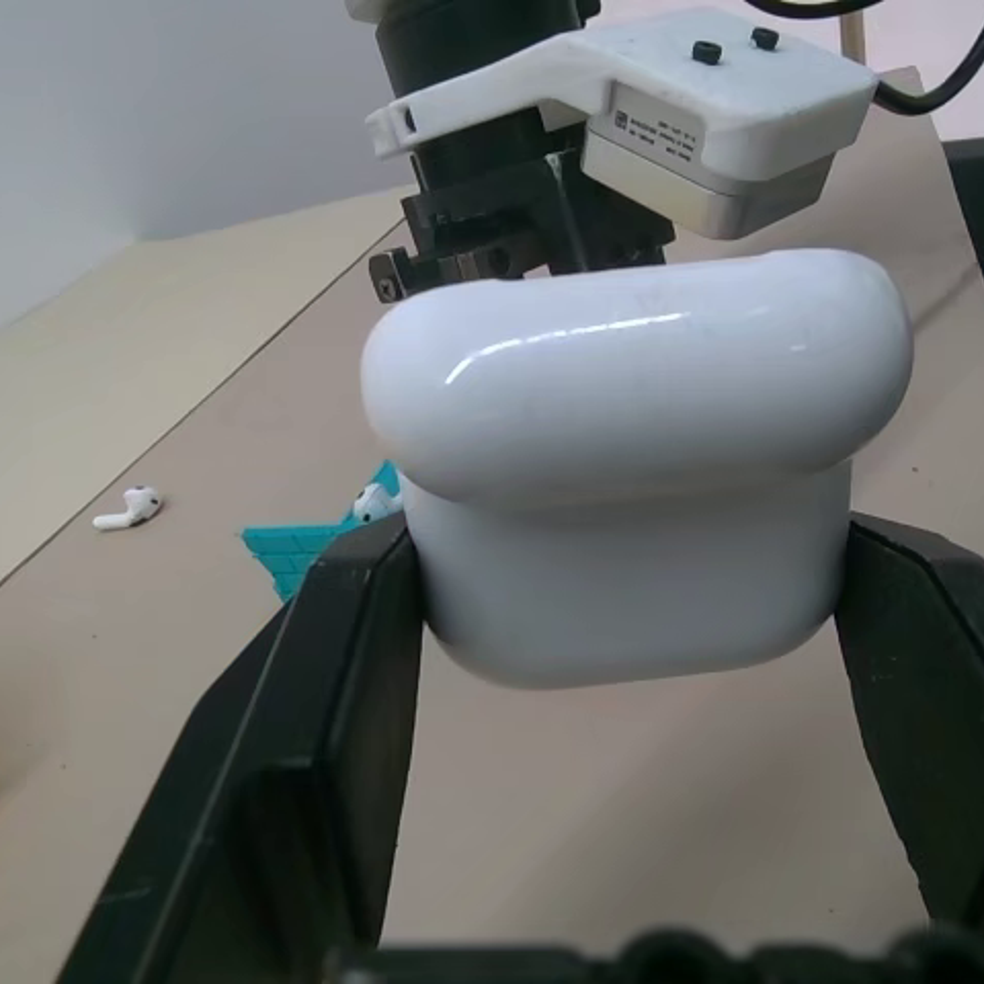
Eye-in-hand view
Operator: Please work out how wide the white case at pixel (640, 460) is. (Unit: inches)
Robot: My estimate is 1.8 in.
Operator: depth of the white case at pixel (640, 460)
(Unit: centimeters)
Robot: 7.2 cm or so.
